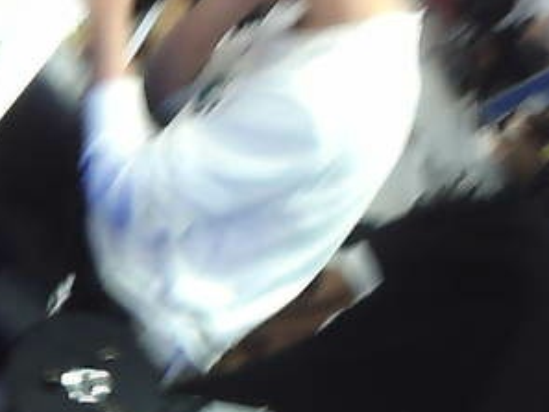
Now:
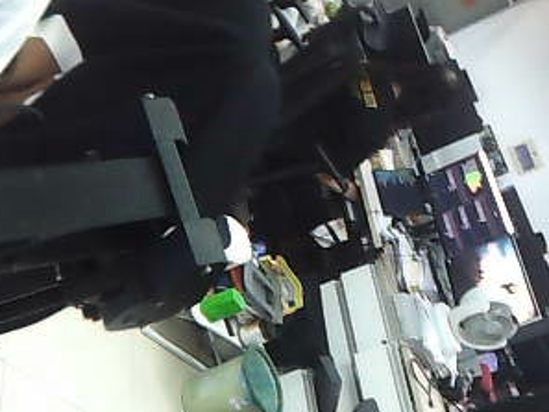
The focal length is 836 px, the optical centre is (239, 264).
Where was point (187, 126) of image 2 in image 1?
[481, 350]
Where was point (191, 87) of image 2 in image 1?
[483, 317]
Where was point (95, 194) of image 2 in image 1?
moved
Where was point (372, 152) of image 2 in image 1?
out of view
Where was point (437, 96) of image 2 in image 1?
out of view
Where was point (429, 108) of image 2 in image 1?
out of view
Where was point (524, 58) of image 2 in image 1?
out of view
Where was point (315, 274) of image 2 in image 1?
out of view
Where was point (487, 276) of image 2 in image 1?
out of view
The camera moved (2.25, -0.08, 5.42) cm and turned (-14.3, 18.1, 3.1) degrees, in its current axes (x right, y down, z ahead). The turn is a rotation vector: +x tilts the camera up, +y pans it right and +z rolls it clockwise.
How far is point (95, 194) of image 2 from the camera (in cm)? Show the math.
Match in image 1: it moved, so can't triangulate
Estimated depth ~ 38.5 cm
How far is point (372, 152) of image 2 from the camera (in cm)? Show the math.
Match in image 1: out of view, so can't triangulate
Estimated depth ~ 339.0 cm
